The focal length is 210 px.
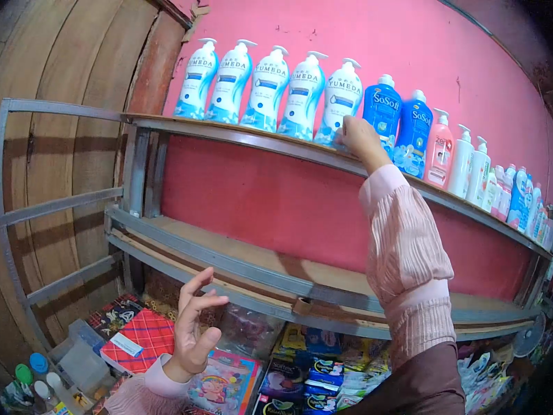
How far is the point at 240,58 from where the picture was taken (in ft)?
1.404

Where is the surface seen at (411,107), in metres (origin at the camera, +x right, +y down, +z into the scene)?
(0.339, -0.244, 0.401)

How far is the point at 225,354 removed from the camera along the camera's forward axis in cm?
62.7

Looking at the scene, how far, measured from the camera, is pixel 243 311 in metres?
0.734

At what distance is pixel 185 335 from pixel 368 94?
1.867ft

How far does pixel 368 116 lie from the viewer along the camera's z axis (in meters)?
0.426

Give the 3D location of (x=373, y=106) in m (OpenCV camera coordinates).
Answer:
(0.227, -0.231, 0.413)

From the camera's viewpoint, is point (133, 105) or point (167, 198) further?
point (167, 198)

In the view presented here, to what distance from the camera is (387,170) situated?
0.281 m

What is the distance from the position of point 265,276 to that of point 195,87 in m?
0.485

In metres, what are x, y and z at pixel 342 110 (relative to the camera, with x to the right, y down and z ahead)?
(0.154, -0.219, 0.429)

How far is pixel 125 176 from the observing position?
56.9 cm

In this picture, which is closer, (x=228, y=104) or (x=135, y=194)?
(x=228, y=104)

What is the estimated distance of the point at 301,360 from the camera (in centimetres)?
62.2

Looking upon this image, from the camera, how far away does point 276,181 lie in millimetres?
682

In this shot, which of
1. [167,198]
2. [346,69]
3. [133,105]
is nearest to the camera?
[346,69]

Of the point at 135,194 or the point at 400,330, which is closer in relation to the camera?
the point at 400,330

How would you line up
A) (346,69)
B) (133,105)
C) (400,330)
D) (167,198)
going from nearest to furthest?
1. (400,330)
2. (346,69)
3. (133,105)
4. (167,198)

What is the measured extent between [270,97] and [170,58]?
0.613 meters

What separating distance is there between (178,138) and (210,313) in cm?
64.4

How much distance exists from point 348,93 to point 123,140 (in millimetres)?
726

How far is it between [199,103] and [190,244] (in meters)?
0.351

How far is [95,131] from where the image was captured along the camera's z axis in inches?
17.91
